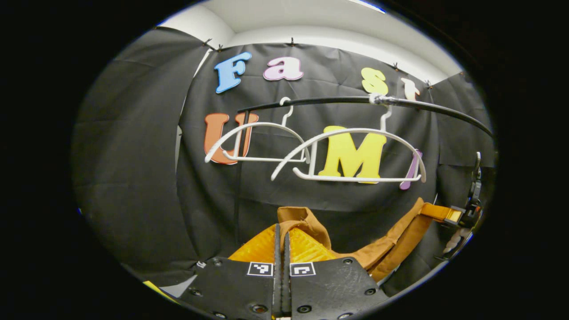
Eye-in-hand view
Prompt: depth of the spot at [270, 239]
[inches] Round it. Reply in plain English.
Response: Close to 4 inches.

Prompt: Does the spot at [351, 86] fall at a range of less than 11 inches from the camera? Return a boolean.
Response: False

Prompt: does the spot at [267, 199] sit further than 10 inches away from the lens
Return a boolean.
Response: True

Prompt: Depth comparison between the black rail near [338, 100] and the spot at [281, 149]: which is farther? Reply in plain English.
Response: It's the spot at [281, 149].

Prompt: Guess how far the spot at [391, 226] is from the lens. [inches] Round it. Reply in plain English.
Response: I'd estimate 25 inches.

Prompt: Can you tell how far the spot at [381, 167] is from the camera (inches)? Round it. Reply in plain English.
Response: It's 24 inches away.

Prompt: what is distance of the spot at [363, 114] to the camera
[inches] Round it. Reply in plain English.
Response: It's 23 inches away.

